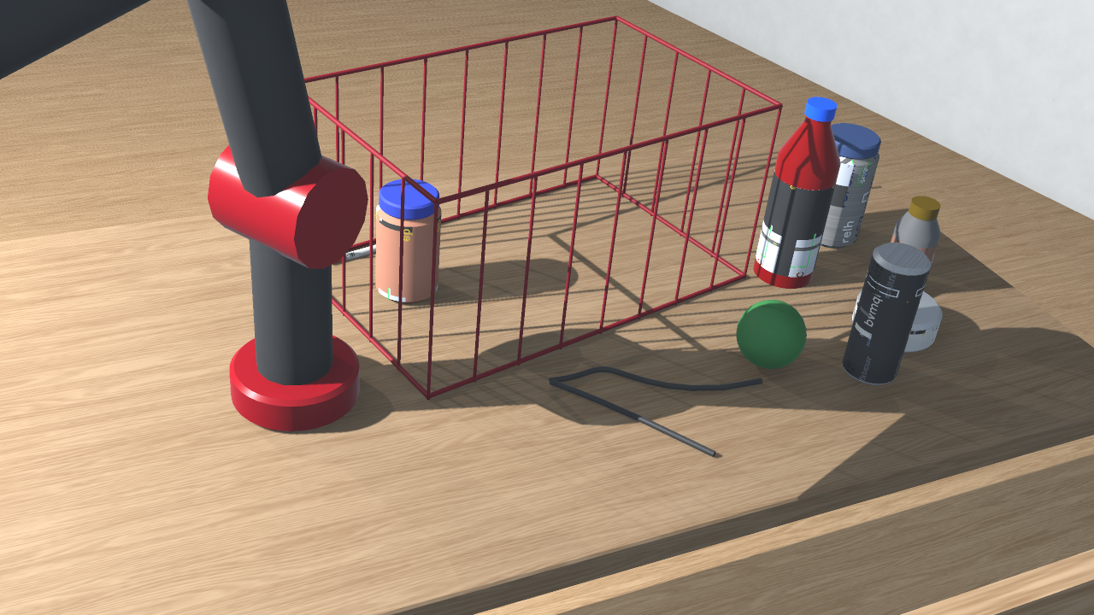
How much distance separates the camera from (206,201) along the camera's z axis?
306.7 centimetres

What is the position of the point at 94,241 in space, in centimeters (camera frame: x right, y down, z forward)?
(-46.9, -6.9, 125.7)

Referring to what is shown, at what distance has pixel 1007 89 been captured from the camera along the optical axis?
11.474ft

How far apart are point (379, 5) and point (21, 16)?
3.727 m

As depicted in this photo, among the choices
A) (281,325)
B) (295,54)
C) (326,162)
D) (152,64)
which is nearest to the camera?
(295,54)

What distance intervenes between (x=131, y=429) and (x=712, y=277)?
595mm

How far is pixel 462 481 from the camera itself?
1.007 metres

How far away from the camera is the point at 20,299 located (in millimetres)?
1162

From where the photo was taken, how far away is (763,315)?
1.141m

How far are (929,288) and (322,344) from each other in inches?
26.73

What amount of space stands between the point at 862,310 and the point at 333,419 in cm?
49.8

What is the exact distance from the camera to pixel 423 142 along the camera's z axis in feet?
4.170

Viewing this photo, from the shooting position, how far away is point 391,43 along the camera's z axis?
400.8cm

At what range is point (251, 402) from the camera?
1.026 m

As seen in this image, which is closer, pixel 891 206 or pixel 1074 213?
pixel 891 206

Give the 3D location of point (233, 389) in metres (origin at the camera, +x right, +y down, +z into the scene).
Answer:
(-0.269, 0.071, 1.042)

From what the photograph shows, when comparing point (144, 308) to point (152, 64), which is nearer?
point (144, 308)

